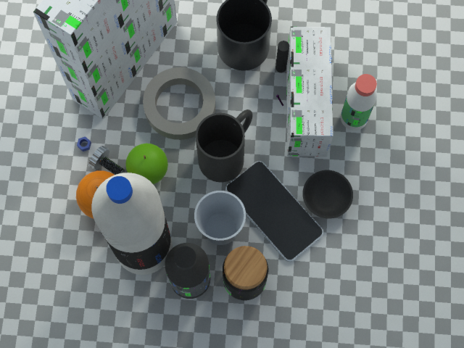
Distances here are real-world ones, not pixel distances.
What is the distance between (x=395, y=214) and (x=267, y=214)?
19.7cm

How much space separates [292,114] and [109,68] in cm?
27.9

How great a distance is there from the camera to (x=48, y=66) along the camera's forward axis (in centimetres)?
144.4

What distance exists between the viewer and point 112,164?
1.367 meters

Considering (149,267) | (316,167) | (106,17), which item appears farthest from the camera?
(316,167)

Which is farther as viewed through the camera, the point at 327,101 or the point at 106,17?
the point at 327,101

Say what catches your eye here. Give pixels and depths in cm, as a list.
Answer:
- bowl (328, 194): 137.4 cm
- mug (222, 143): 140.0 cm

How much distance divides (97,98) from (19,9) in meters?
0.258

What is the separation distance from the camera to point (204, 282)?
4.155ft

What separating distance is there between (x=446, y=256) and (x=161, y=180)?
0.452 meters

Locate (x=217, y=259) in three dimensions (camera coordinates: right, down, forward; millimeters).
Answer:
(-23, 129, 1348)

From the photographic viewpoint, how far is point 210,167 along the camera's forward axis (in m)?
1.325

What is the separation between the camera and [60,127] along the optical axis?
4.633ft

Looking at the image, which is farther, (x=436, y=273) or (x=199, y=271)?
(x=436, y=273)

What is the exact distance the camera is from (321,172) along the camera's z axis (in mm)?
1367

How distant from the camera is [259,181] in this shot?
1376 millimetres

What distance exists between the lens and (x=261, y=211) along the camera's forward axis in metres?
1.362

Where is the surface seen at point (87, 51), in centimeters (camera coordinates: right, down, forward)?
(-19.6, -16.7, 120.6)
